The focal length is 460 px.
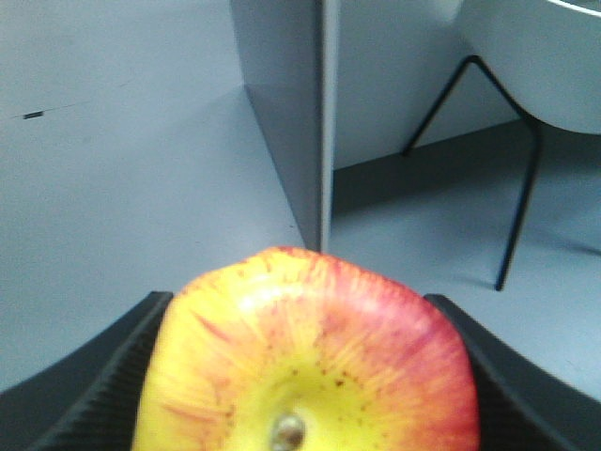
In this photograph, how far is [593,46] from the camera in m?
0.70

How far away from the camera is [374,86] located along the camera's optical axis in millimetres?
1190

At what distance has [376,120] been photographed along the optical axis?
1.31m

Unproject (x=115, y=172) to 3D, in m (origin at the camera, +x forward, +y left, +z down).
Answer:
(1.487, 0.585, -0.120)

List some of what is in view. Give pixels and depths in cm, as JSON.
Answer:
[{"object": "grey floor", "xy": [123, 188], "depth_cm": 145.1}]

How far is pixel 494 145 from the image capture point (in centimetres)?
151.4

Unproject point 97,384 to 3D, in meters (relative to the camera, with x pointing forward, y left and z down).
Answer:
(0.083, 0.036, 0.031)

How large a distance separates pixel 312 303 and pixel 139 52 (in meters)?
1.92

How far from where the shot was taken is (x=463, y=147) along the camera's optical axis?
151.1 cm

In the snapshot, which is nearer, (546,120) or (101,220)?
(546,120)

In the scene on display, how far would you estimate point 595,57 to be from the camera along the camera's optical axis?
72.2 cm

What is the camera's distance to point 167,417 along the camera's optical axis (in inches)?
3.51

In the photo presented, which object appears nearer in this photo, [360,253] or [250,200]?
[360,253]

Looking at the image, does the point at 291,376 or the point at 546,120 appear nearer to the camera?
the point at 291,376

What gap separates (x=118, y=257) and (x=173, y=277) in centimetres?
17.6

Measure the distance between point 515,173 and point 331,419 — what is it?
1.53 metres

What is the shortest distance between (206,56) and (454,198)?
41.76 inches

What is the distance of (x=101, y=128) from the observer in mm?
1593
